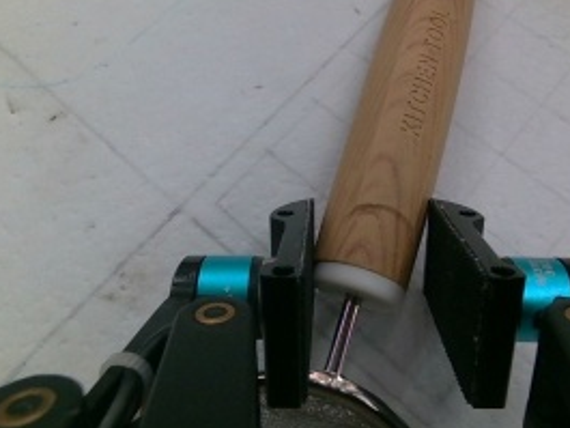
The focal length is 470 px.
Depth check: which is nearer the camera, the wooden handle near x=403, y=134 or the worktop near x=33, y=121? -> the wooden handle
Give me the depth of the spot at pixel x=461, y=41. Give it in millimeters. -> 122 millimeters
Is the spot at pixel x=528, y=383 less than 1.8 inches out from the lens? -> no
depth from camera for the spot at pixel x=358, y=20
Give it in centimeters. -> 13.8 centimeters
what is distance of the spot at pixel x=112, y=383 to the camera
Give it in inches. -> 2.5 inches
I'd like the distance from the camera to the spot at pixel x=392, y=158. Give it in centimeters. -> 9.1 centimeters
